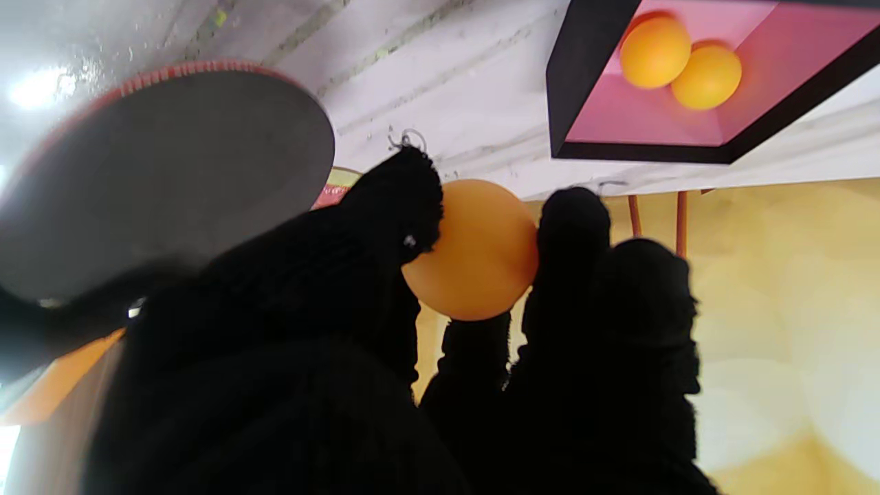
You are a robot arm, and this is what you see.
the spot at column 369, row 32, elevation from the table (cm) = 0
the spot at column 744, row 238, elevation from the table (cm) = 5
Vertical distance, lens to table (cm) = 20
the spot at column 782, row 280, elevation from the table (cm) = 11
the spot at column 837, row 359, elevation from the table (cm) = 20
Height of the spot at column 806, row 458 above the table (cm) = 31
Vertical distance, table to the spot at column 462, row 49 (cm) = 0
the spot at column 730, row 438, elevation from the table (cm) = 29
